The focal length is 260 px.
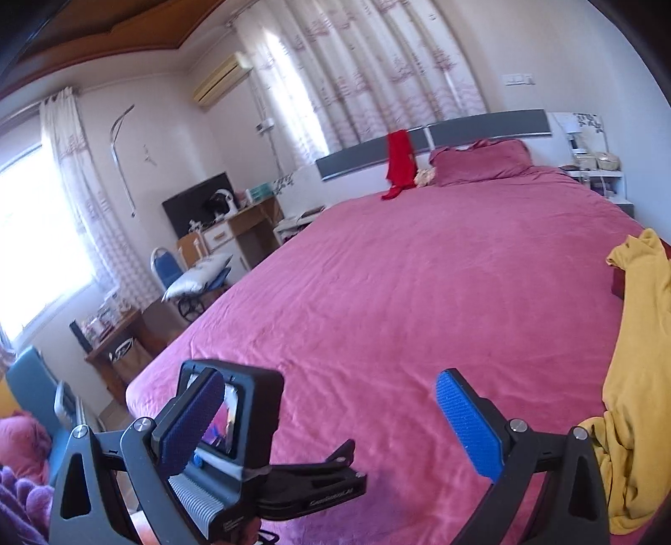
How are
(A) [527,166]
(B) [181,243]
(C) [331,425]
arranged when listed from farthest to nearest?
(B) [181,243]
(A) [527,166]
(C) [331,425]

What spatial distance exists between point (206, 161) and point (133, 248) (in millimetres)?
1160

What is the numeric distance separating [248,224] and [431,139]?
5.395 feet

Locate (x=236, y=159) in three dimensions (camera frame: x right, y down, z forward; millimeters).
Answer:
(-989, -1157, 2310)

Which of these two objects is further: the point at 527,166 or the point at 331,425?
the point at 527,166

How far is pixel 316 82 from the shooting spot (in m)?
1.637

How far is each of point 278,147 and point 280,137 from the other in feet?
0.289

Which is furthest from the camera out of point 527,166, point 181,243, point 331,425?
point 181,243

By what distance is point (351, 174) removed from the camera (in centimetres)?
189.5

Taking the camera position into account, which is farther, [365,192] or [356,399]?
[365,192]

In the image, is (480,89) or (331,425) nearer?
(331,425)

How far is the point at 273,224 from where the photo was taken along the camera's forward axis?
236.1 cm

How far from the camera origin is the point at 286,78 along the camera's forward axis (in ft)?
5.553

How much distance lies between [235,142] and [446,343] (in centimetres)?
260.2

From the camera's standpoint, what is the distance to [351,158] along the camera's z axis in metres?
1.838

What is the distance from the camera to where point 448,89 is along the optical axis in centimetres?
134.3

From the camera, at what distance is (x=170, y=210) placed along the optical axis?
6.190 ft

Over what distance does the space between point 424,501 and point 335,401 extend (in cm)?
21.5

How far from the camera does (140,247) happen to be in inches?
66.22

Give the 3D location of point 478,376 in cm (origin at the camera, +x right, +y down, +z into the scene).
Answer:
(20.5, 14.5, 30.7)

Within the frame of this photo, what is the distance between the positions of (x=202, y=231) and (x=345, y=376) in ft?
6.148

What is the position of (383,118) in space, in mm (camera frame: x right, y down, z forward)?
(352, -1127, 1629)

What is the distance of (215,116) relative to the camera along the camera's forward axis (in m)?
2.139
